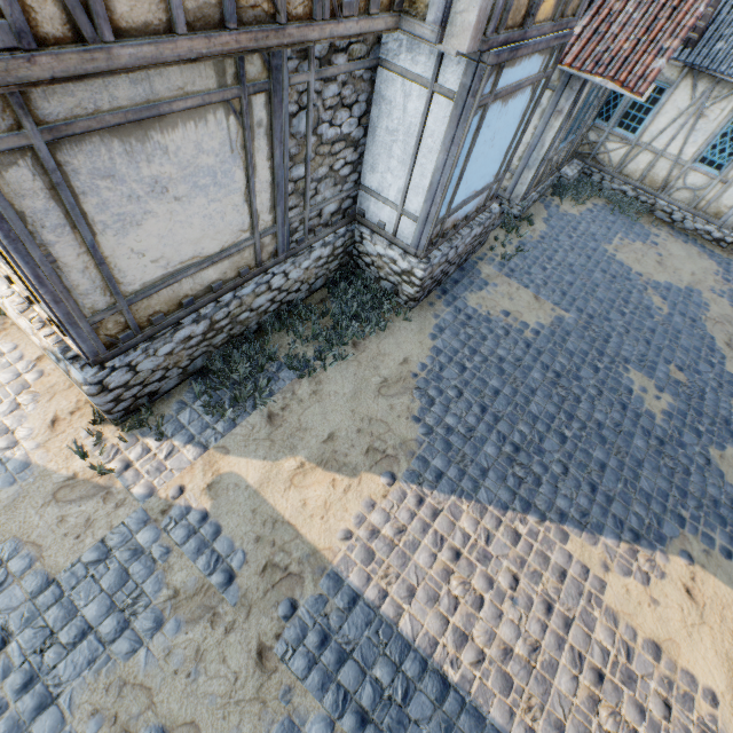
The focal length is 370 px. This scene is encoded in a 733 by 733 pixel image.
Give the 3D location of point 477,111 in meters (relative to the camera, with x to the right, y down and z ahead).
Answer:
(1.49, -3.44, 4.95)

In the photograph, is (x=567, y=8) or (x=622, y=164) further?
(x=622, y=164)

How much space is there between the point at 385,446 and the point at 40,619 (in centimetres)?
430

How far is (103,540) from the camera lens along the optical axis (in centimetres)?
428

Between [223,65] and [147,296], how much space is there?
2.56 meters

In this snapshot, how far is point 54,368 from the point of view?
5.40 metres

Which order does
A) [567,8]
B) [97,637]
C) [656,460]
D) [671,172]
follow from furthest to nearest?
[671,172] → [656,460] → [567,8] → [97,637]

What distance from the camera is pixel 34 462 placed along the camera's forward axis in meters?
4.64

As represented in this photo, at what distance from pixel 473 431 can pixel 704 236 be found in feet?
36.8

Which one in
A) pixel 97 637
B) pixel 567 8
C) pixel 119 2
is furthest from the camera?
pixel 567 8

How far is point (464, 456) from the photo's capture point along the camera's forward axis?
5660mm

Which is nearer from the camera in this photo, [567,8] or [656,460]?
[567,8]

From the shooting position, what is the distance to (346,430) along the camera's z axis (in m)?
5.59

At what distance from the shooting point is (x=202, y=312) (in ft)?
17.0

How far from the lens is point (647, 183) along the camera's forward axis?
37.4 ft

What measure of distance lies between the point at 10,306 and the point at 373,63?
19.1 ft

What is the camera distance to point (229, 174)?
14.2 ft

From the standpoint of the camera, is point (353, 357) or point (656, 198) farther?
point (656, 198)

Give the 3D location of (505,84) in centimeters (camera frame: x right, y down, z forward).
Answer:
(195, -397, 515)

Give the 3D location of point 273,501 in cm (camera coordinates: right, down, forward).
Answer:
(-123, 177, 483)

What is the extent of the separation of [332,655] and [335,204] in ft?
21.0

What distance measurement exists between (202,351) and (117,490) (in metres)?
2.12

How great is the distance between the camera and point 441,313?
7426mm
